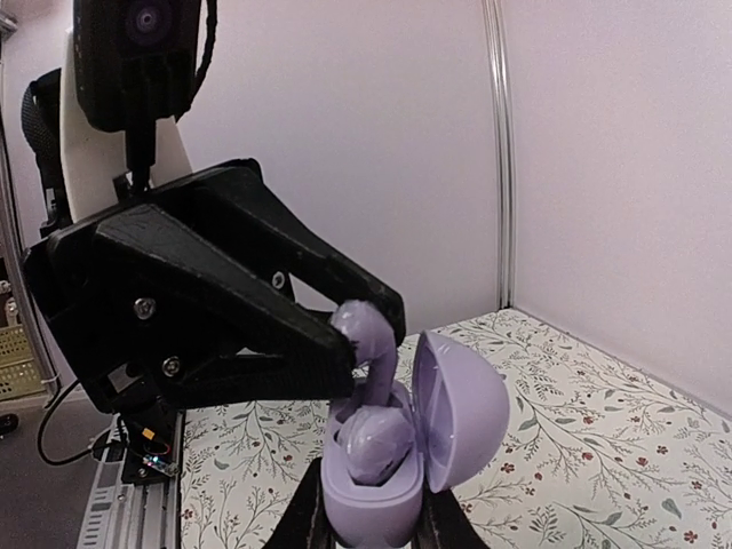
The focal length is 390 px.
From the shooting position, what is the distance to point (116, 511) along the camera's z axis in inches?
13.33

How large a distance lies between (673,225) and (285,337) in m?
0.63

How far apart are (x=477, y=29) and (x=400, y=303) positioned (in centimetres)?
87.9

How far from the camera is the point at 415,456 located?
0.230ft

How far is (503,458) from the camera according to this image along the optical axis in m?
0.42

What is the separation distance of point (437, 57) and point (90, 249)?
31.42 inches

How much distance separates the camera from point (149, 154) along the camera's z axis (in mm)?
111

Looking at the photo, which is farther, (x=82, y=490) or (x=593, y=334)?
(x=593, y=334)

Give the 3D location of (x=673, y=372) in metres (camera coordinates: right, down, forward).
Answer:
(0.503, 0.164, 0.490)

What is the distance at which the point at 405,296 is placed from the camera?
82.6 centimetres

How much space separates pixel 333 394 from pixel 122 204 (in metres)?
0.09

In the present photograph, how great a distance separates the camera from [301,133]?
0.67 metres

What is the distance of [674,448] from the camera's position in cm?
35.5

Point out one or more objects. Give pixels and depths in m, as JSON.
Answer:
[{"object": "charging case", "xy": [458, 413], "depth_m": 0.065}]

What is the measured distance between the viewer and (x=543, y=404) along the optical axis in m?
0.51

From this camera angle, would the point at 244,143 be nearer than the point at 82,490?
No

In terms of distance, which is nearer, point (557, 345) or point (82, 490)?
point (82, 490)

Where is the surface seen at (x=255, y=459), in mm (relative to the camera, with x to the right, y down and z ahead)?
(-145, 243, 454)
